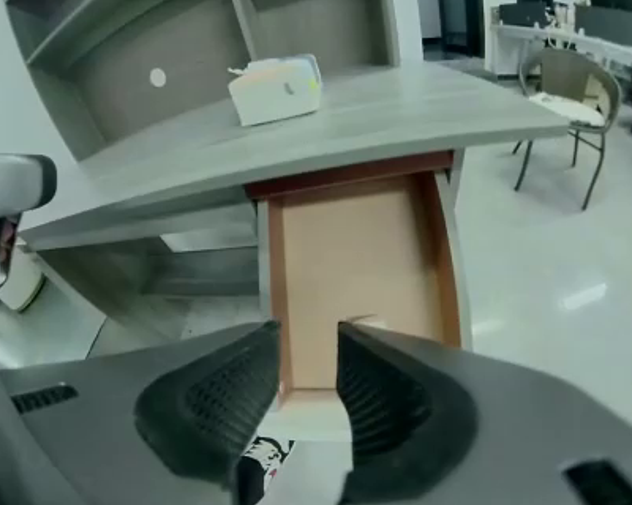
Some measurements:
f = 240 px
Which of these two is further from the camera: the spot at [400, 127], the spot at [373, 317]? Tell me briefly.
The spot at [373, 317], by depth.
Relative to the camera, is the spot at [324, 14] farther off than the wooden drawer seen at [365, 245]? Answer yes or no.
yes
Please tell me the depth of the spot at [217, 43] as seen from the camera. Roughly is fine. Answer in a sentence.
The depth is 38 cm.
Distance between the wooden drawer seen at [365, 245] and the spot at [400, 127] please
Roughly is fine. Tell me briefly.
roughly 14 cm
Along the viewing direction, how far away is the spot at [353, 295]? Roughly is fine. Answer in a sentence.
The depth is 26 cm.
